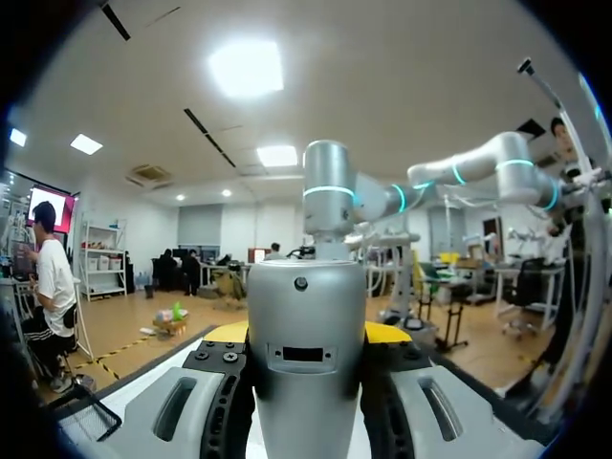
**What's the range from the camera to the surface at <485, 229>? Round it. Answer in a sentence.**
It's 3.8 m away.

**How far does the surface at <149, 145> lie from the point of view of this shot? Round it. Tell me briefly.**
2.1 m, roughly.

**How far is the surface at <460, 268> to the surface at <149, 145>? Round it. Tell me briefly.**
6.1 m

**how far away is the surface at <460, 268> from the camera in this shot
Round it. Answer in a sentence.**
The surface at <460, 268> sits about 3.3 m away.

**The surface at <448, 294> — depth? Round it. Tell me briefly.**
3.1 m or so.

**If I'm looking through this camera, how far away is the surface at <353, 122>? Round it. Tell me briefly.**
Roughly 2.2 m.

